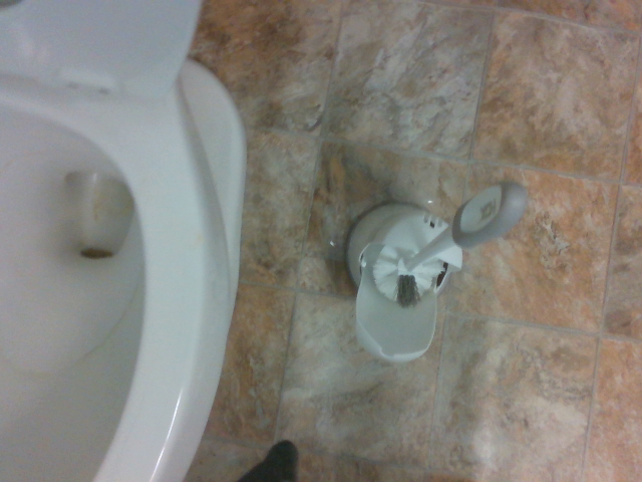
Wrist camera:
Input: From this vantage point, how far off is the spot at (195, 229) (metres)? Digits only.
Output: 0.423
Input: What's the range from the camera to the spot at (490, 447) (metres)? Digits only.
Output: 0.777
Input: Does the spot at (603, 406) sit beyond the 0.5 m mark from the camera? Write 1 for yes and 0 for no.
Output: 1
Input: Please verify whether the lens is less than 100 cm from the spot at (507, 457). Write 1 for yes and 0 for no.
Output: 1
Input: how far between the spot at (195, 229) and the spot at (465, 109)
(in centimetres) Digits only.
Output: 49.4
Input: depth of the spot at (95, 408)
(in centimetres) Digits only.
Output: 52.5
